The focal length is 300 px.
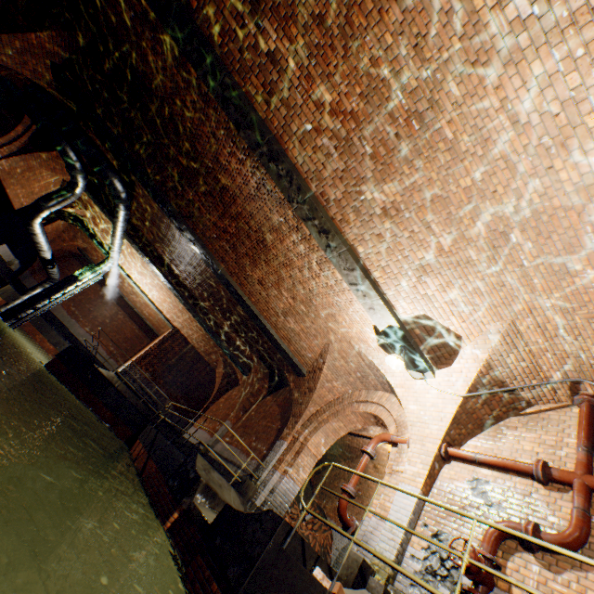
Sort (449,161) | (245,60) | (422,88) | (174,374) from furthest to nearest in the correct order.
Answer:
(174,374) → (245,60) → (449,161) → (422,88)

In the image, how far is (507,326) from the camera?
5305mm

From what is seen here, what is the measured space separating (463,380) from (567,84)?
4997 mm

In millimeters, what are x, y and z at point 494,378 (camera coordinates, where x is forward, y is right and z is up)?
(5879, 3904, -1608)

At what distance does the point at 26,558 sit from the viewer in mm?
8758

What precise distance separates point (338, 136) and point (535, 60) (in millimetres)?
2606

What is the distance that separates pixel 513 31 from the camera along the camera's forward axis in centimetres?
316

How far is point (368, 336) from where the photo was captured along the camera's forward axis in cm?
771

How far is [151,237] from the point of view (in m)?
12.5

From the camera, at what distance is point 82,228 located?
55.4 feet

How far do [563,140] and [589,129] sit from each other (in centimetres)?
23

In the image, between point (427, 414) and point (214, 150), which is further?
point (214, 150)

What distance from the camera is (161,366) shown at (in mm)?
17125

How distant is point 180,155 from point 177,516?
8.84 meters

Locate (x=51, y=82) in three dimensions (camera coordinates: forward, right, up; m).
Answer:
(8.88, -7.34, 6.42)

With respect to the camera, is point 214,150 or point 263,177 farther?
point 214,150

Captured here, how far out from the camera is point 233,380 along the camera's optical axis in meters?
17.8

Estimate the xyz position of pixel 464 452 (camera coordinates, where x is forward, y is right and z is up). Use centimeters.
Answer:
(580, 327, -303)

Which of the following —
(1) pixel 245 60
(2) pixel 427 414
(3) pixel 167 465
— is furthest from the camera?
(3) pixel 167 465

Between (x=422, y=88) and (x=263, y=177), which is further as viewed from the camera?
(x=263, y=177)

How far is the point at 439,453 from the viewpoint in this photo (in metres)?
6.10

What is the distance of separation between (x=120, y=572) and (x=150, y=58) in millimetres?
10840

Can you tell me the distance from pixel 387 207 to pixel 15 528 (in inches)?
599
